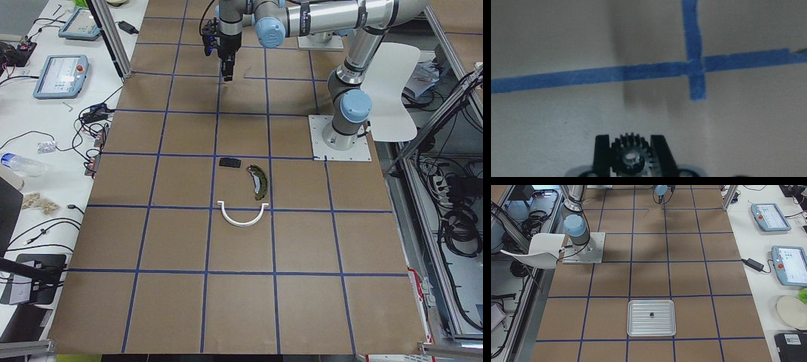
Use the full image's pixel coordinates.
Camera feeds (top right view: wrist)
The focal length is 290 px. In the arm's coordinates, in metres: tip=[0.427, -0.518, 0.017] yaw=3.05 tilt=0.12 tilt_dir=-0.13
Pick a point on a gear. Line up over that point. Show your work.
Gear: pixel (632, 156)
Going straight down, the gripper lands at: (629, 153)
Error right in the picture ≈ 0.001 m
Error up in the picture ≈ -0.006 m
Picture right, in the arm's axes = (cos(yaw), sin(yaw)) = (cos(3.05), sin(3.05)) = (-0.996, 0.091)
Picture up, in the arm's axes = (-sin(yaw), cos(yaw)) = (-0.091, -0.996)
Move = error right · picture right + error up · picture up = 0.001 · (-0.996, 0.091) + (-0.006) · (-0.091, -0.996) = (0.000, 0.006) m
Goal = tip + move = (0.427, -0.518) + (0.000, 0.006) = (0.427, -0.512) m
Distance to move = √(0.000² + 0.006²) = 0.006 m
Lined up to begin with (within 0.02 m)? 0.006 < 0.02, so yes
